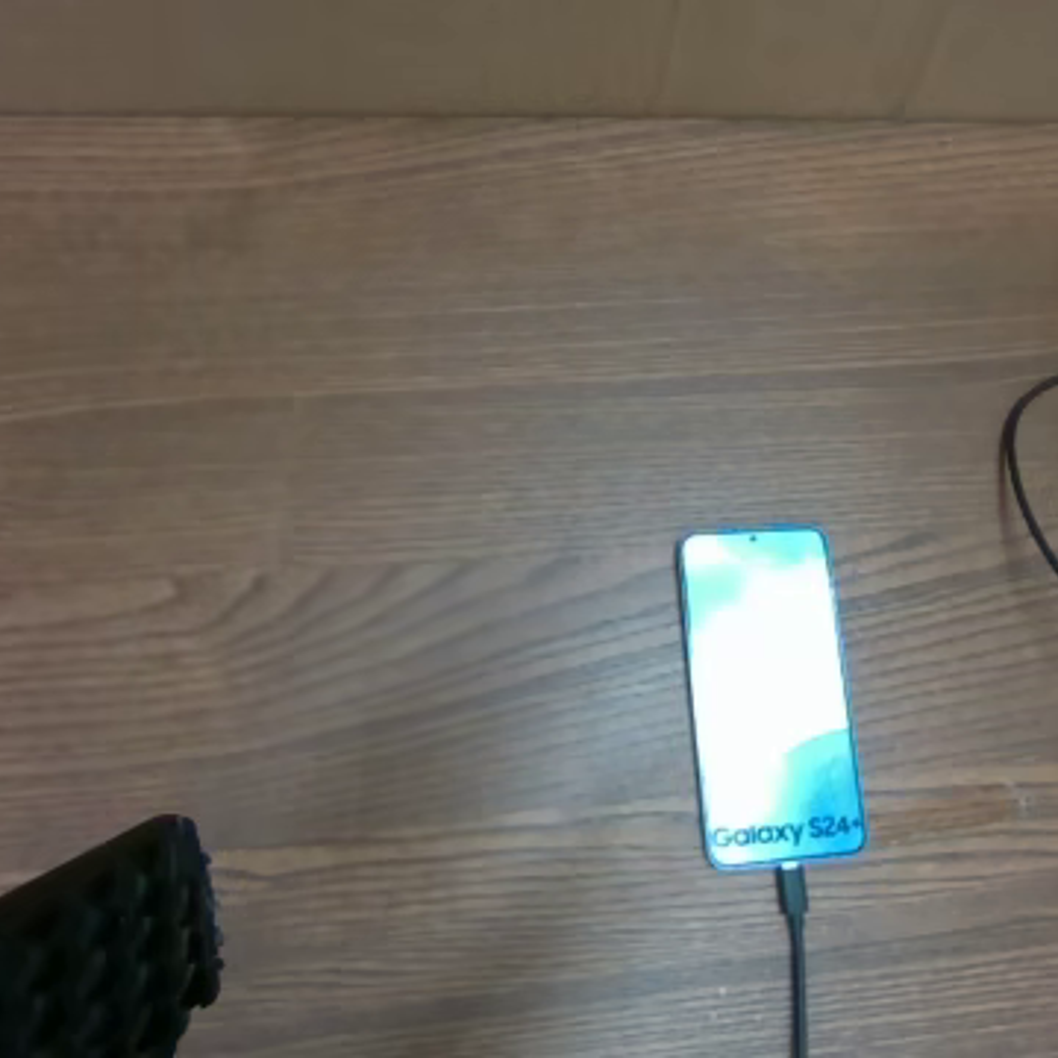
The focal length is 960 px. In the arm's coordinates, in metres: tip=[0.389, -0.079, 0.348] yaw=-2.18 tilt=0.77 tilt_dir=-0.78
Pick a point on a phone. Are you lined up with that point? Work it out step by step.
Phone: pixel (771, 718)
Going straight down, the gripper lands at: (538, 838)
Gap right in the image: about 0.105 m
Gap up in the image: about 0.055 m
Image right, in the arm's axes = (cos(yaw), sin(yaw)) = (cos(-2.18), sin(-2.18)) = (-0.572, -0.820)
Image up, in the arm's axes = (-sin(yaw), cos(yaw)) = (0.820, -0.572)
Move = gap right * image right + gap up * image up = 0.105 * (-0.572, -0.820) + 0.055 * (0.820, -0.572) = (-0.015, -0.118) m
New position = tip + move = (0.389, -0.079) + (-0.015, -0.118) = (0.374, -0.197) m
Length of the move = sqrt((-0.015)^2 + (-0.118)^2) = 0.119 m
Lined up (within 0.02 m)? 0.119 >= 0.02, so no
